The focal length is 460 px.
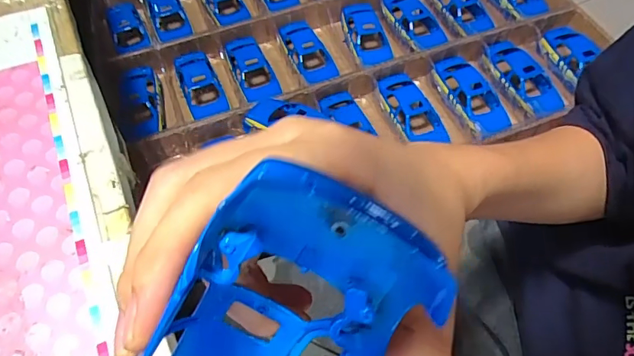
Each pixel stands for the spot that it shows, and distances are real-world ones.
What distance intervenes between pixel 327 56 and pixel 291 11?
87 millimetres

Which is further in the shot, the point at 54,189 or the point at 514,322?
the point at 514,322

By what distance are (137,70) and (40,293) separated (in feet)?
1.41

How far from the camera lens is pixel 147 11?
0.68m

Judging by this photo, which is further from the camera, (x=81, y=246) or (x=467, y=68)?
(x=467, y=68)

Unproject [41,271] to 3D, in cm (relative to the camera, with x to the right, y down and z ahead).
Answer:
(-14.4, 4.9, 23.8)

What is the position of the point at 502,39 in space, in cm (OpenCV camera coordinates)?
(25.2, -18.9, 62.0)

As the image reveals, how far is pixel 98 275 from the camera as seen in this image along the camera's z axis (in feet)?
0.78

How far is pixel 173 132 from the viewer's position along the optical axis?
52.6cm

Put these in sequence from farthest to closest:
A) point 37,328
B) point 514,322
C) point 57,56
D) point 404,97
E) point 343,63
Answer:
point 343,63
point 404,97
point 514,322
point 57,56
point 37,328

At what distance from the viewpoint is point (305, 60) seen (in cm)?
63.8

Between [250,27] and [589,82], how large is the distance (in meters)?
0.45

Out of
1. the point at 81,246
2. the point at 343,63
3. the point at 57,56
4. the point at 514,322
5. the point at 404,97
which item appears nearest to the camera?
the point at 81,246

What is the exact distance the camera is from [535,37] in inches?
24.91

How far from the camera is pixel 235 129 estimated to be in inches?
22.86

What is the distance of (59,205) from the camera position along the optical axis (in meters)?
0.26

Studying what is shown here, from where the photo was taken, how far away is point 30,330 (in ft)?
0.73

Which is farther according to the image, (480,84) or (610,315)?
(480,84)

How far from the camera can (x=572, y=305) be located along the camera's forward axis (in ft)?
1.21

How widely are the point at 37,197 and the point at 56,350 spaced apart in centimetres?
9.2

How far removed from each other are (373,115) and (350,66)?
0.08 m

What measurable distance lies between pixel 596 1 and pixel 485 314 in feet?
5.04

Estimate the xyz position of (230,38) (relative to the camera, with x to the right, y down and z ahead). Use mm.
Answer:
(-119, -192, 627)
